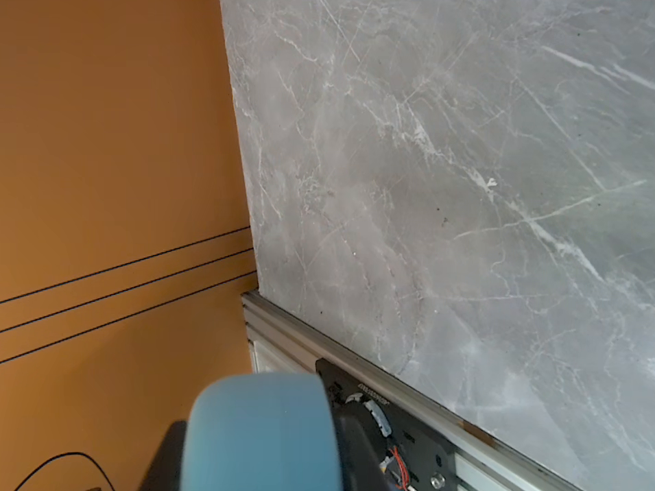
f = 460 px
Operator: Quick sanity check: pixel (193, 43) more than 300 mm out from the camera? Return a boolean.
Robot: True
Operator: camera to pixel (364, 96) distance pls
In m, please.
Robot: Pixel (364, 96) sits about 0.42 m away.
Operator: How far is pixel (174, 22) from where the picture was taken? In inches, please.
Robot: About 24 in from the camera.
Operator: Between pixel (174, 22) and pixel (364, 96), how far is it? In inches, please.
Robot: 14 in or so.
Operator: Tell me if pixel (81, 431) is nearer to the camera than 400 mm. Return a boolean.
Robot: False
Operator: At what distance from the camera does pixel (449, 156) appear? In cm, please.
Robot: Somewhere near 37 cm.
